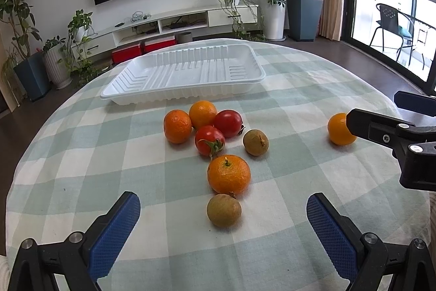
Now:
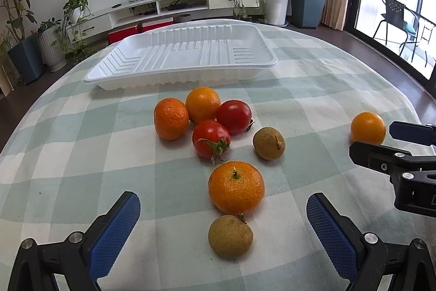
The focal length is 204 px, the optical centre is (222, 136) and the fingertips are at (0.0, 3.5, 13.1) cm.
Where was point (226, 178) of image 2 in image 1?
[220, 166]
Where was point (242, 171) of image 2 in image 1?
[232, 160]
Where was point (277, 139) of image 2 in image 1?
[261, 138]
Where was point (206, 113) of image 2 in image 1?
[205, 121]
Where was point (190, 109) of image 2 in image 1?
[193, 118]
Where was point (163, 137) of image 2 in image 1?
[171, 141]
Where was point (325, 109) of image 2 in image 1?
[307, 115]
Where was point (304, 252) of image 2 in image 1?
[285, 226]
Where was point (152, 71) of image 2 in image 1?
[159, 89]
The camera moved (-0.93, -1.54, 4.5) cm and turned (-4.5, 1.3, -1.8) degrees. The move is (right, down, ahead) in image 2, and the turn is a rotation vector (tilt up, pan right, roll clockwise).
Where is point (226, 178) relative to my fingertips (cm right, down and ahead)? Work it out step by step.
Same point in image 1: (220, 166)
Lens distortion: small
With the camera's turn undone = (220, 166) rotated by (4.5, -1.3, 1.8) degrees = (215, 150)
Shift in y = 150 - 178 = -28 px
Pixels from centre = 150 - 136 = 14 px
Depth = (focal length * move down - pixels from centre * move ahead) / shift = (204 * (-1.54) - 14 * 4.5) / (-28) = (-314.16 - 63) / (-28) = -377.16 / (-28) = 13.5 cm
Right of the camera = (x - centre x) * depth / focal length = (226 - 222) * 13.5 / 204 = 0.3 cm
Down from the camera = (y - centre y) * depth / focal length = (178 - 136) * 13.5 / 204 = 2.8 cm
Offset = (right, down, depth) - fingertips = (0.3, 2.8, 13.5) - (0.0, 3.5, 13.1) = (0.3, -0.7, 0.4) cm
Is that point where the fingertips would close? maybe
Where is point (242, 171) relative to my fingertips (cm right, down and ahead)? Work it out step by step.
Same point in image 1: (232, 160)
Lens distortion: small
With the camera's turn undone = (232, 160) rotated by (4.5, -1.3, 1.8) degrees = (227, 144)
Shift in y = 144 - 171 = -27 px
Pixels from centre = 144 - 136 = 8 px
Depth = (focal length * move down - pixels from centre * move ahead) / shift = (204 * (-1.54) - 8 * 4.5) / (-27) = (-314.16 - 36) / (-27) = -350.16 / (-27) = 13.0 cm
Right of the camera = (x - centre x) * depth / focal length = (242 - 222) * 13.0 / 204 = 1.3 cm
Down from the camera = (y - centre y) * depth / focal length = (171 - 136) * 13.0 / 204 = 2.2 cm
Offset = (right, down, depth) - fingertips = (1.3, 2.2, 13.0) - (0.0, 3.5, 13.1) = (1.3, -1.3, -0.1) cm
Is that point where the fingertips would close? maybe
